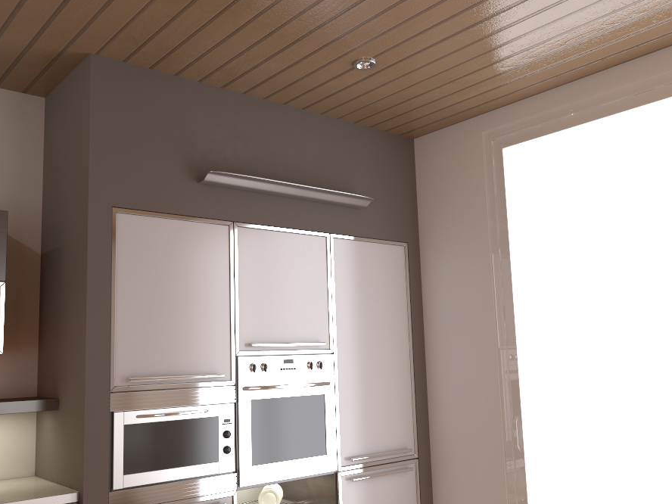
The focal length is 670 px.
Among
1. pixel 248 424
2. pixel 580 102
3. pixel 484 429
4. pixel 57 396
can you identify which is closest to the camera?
pixel 57 396

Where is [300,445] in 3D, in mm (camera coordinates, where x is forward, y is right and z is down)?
(3249, -171, 942)

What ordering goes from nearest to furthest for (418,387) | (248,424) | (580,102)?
(248,424)
(580,102)
(418,387)

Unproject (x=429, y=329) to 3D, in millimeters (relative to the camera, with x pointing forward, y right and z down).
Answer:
(3916, 544, 452)

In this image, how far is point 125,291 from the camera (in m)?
2.78

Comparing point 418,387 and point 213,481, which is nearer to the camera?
point 213,481

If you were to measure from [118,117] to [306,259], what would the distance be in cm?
115

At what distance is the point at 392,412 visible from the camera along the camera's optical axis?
145 inches

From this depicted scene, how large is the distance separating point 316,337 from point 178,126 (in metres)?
1.24

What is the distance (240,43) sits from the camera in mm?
2799

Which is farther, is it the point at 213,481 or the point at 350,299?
the point at 350,299

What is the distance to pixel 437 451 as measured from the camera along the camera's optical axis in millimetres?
3802

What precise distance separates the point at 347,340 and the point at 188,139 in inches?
52.1

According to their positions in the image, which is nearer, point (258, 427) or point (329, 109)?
point (258, 427)

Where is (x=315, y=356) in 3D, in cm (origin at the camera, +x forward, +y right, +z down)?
(338, -11, 53)

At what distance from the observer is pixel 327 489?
342cm

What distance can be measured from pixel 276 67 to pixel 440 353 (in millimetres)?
1839

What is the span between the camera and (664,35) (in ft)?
9.51

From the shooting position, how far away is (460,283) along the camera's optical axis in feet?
12.4

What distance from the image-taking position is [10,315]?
9.92 ft

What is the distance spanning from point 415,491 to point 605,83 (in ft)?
7.68

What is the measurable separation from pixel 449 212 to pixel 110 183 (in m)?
1.92

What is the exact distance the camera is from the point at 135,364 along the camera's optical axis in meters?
2.77
